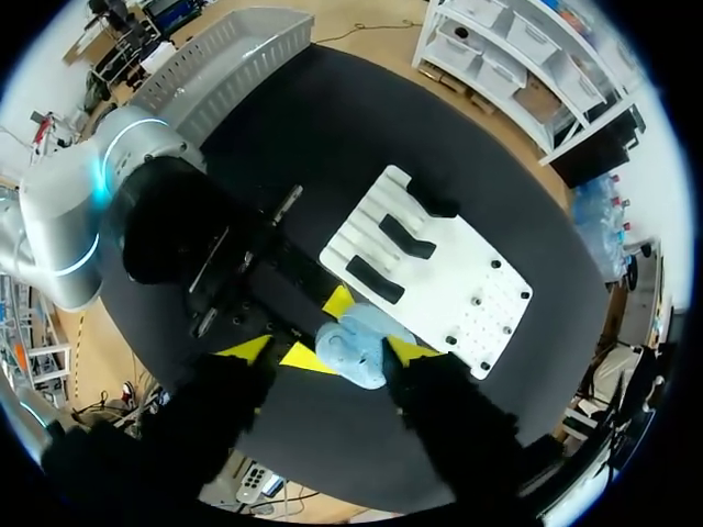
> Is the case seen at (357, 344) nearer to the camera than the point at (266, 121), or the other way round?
the case seen at (357, 344)
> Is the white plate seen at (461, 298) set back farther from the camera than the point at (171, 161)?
yep
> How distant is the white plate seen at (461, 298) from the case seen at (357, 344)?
roughly 21 centimeters
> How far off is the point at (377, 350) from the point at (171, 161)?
roughly 15 centimeters
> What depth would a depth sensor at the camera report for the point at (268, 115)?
roughly 30 centimeters
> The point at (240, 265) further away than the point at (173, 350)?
nope
